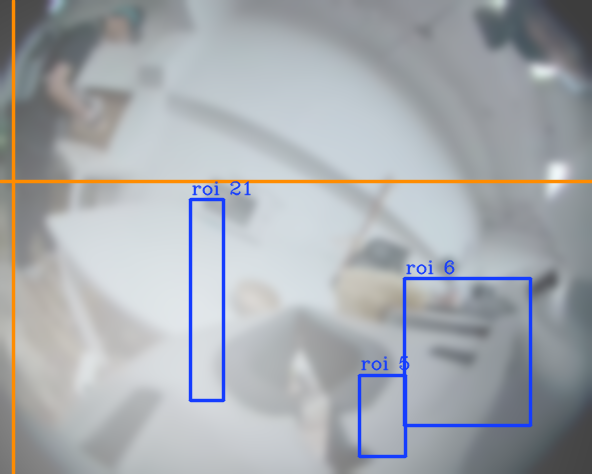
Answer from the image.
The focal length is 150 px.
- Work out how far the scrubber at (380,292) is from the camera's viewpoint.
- It's roughly 4.4in from the lens.
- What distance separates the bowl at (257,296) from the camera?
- I'd say 13.8in.
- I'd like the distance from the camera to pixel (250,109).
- Depth: 34.5in.
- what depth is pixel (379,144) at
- I'd say 43.2in.
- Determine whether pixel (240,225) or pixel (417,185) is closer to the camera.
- Pixel (240,225) is closer to the camera.
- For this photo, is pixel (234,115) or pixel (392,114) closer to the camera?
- That's pixel (234,115).
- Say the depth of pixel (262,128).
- Around 38.1in.
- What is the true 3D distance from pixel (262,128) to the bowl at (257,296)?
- ~46.6in
